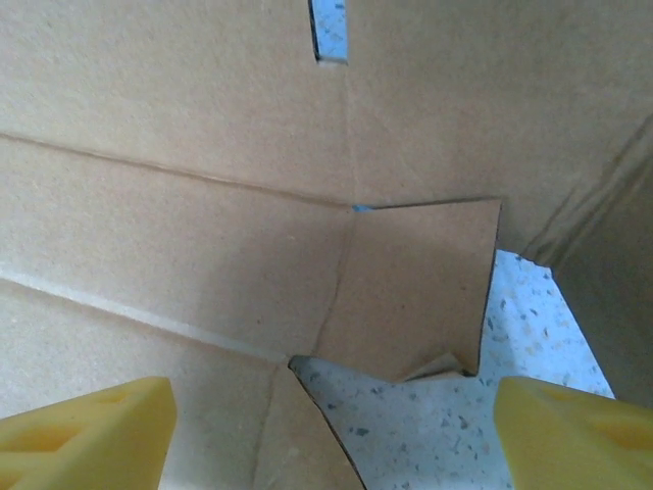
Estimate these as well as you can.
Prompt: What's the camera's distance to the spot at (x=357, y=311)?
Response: approx. 12.9 centimetres

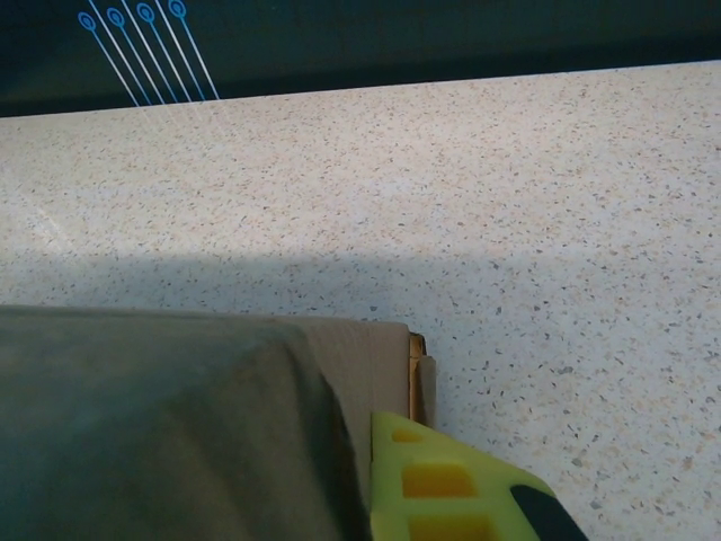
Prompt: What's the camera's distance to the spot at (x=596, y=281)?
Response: approx. 24.7 centimetres

